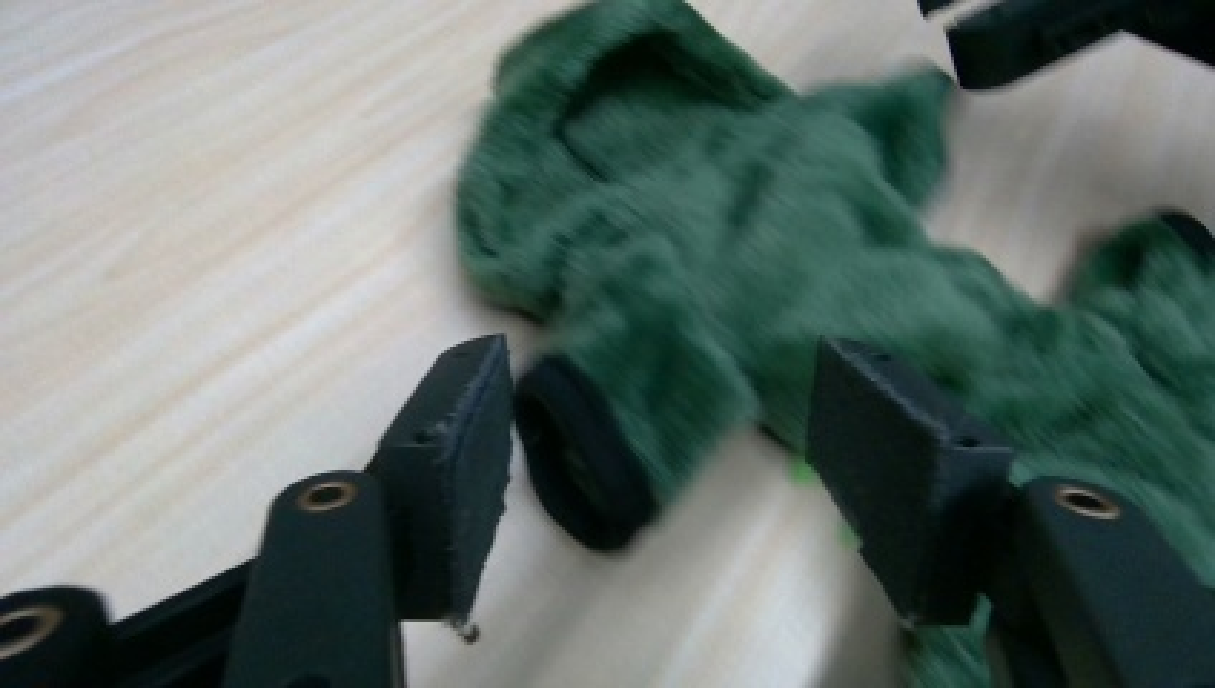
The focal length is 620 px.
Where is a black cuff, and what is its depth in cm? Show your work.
Position in the image: (577, 454)
Endpoints: (527, 372), (625, 544)
Apparent span = √((625 - 527)² + (544 - 372)²) = 198 px
True span ≈ 4.5 cm
Distance from the camera = focal length × true span / apparent span = 620 × 4.5 / 198 = 14.1 cm
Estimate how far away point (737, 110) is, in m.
0.23
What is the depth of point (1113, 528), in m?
0.06
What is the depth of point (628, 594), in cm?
15.1
